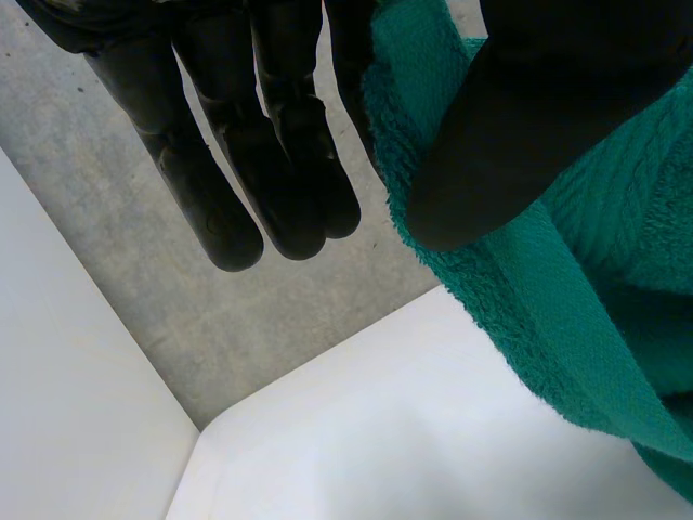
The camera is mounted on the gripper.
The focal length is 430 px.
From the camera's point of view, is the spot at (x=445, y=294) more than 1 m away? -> No.
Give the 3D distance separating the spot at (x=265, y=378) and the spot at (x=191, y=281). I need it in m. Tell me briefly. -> Roughly 0.178 m in a straight line.
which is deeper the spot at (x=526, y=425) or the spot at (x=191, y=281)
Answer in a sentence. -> It's the spot at (x=191, y=281).
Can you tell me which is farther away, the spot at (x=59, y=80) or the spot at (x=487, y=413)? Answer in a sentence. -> The more distant is the spot at (x=59, y=80).
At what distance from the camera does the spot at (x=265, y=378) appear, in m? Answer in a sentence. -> It's roughly 0.625 m from the lens.
